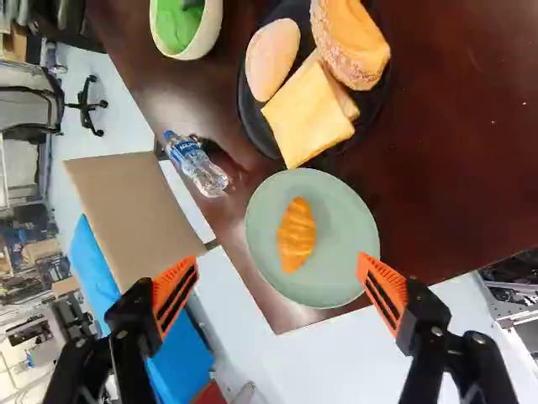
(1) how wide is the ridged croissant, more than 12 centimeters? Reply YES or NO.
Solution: NO
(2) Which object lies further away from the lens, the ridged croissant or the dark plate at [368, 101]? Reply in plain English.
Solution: Between the ridged croissant and the dark plate at [368, 101], the more distant from the lens is the ridged croissant.
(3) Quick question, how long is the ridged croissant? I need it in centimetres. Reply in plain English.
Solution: Tip to tip, the ridged croissant measures about 13.1 centimeters.
